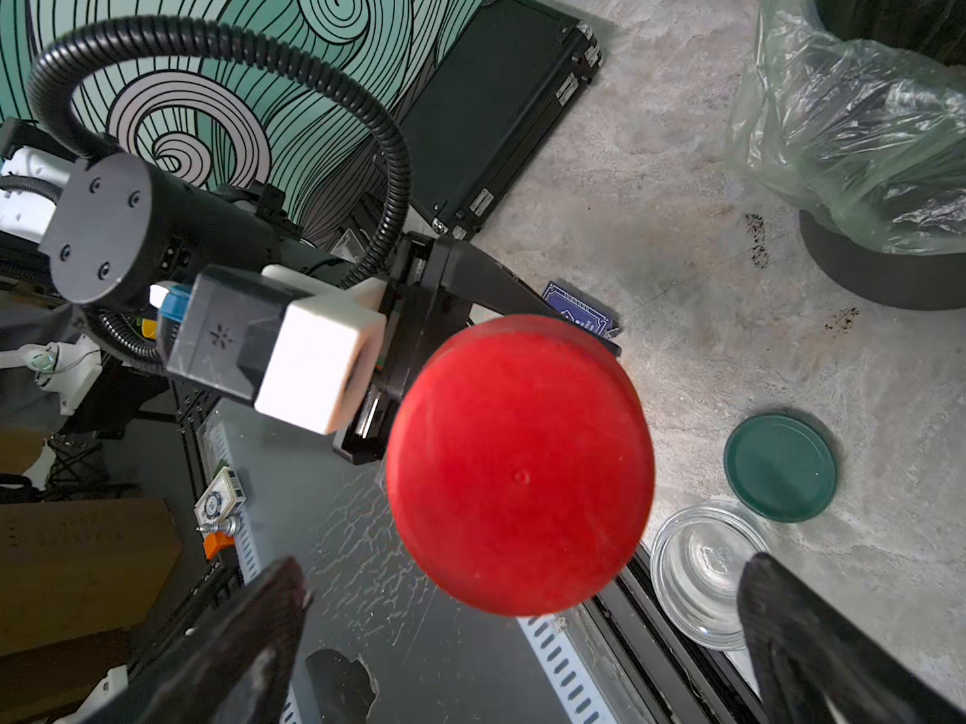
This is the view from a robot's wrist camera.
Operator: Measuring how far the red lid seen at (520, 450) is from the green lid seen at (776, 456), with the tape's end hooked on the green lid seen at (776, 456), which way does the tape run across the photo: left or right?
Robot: left
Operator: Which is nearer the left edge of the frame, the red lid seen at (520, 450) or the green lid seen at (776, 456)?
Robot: the red lid
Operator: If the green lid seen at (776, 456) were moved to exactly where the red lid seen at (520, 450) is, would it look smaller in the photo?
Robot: no
